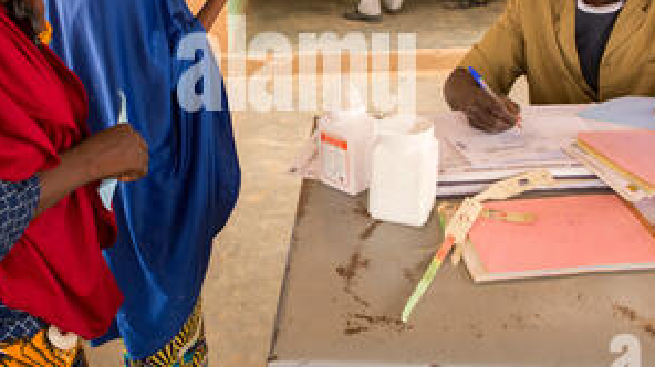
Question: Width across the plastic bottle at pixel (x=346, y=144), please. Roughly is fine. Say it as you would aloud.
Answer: Eight centimetres.

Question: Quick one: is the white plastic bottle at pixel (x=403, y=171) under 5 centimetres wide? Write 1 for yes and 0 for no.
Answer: 0

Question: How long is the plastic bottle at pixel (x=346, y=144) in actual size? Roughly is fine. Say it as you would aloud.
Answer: Sixteen centimetres.

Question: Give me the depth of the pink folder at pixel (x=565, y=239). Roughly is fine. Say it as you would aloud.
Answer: One hundred twenty-seven centimetres.

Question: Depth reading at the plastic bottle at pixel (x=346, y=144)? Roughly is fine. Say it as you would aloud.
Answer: One hundred forty-one centimetres.

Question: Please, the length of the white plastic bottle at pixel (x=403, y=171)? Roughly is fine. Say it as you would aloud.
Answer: Fifteen centimetres.

